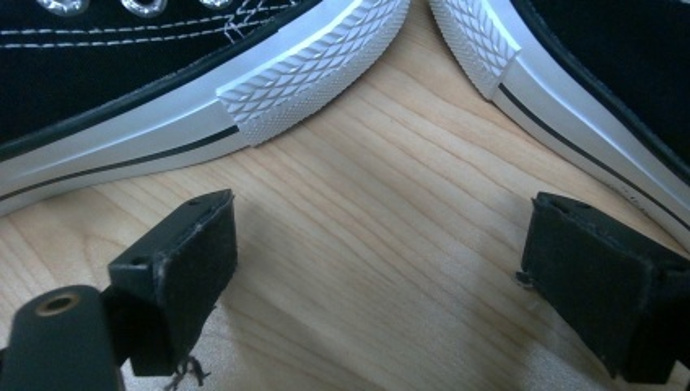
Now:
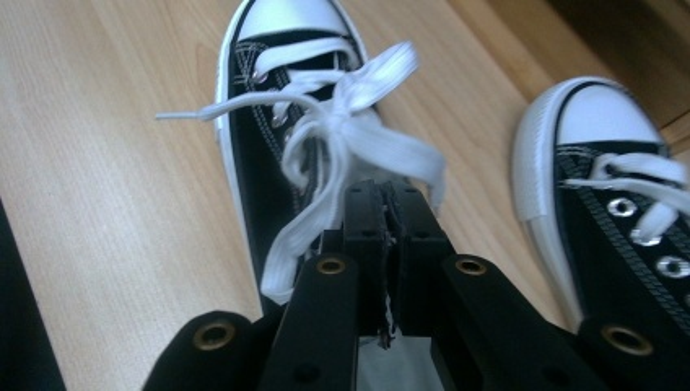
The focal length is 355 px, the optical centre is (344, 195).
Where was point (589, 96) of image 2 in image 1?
out of view
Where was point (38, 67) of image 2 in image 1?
out of view
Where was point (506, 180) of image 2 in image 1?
[442, 55]
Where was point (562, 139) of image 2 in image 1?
out of view
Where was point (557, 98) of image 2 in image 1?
out of view
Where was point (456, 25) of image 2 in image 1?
out of view
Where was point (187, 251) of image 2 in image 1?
out of view
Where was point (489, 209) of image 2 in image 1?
[433, 103]
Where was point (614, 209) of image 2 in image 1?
out of view
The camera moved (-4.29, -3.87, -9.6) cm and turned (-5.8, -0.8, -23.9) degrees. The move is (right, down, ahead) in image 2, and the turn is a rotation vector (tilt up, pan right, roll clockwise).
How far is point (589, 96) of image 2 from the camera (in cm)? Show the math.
In image 1: out of view, so can't triangulate
Depth ≈ 20.1 cm
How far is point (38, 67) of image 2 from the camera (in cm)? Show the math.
In image 1: out of view, so can't triangulate
Depth ≈ 20.7 cm
